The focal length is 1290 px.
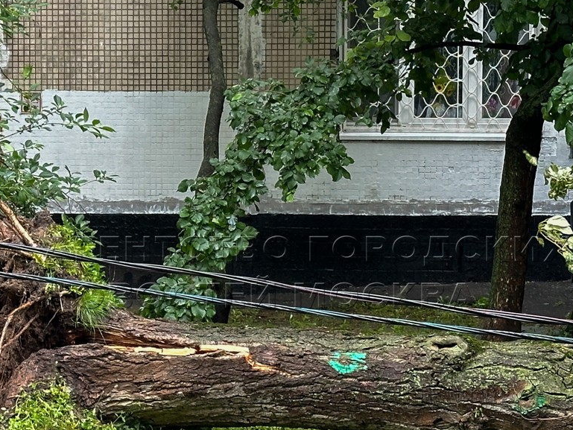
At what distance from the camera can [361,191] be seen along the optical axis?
46.9 feet

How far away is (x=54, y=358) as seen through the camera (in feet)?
25.9

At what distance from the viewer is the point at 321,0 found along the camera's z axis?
14.1m

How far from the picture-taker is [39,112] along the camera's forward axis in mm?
9912

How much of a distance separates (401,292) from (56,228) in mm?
6022

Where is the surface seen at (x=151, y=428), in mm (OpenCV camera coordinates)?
(-843, 1339, 7976)

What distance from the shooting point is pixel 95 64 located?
14042 mm

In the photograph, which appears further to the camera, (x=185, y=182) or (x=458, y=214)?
(x=458, y=214)

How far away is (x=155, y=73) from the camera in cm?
1408

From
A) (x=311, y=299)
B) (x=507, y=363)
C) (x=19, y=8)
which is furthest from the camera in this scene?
(x=311, y=299)

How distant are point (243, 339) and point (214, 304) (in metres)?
2.56

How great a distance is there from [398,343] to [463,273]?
6.52m

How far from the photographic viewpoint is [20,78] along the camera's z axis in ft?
45.6

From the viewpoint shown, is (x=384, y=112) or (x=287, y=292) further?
(x=287, y=292)

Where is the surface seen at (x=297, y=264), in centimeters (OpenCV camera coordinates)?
(12, 55, 1423)

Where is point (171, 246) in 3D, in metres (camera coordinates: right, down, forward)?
(-1.27, 0.34, 14.11)

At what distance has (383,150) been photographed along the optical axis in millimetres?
14341

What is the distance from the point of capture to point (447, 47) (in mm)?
10170

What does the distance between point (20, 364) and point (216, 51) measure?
6067mm

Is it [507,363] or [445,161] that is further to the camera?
[445,161]

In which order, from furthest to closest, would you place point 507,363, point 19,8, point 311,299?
point 311,299 → point 19,8 → point 507,363

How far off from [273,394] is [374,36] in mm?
3277

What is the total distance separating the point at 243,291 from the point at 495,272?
3.76m
